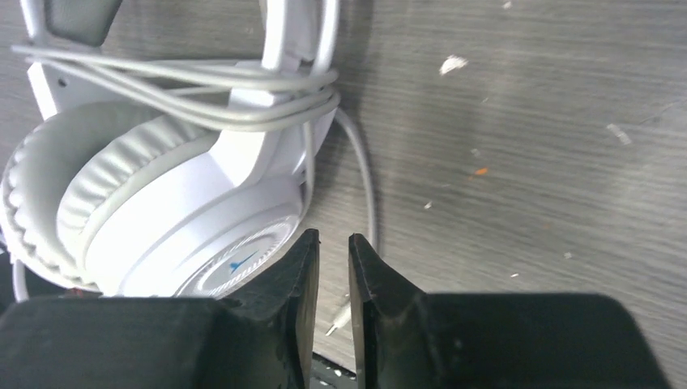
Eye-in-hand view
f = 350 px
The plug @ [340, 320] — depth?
~21.8 cm

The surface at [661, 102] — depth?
~11.6 cm

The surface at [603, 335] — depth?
~3.2 cm

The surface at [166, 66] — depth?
~11.9 cm

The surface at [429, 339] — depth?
~3.2 cm

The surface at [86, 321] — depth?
~3.3 cm

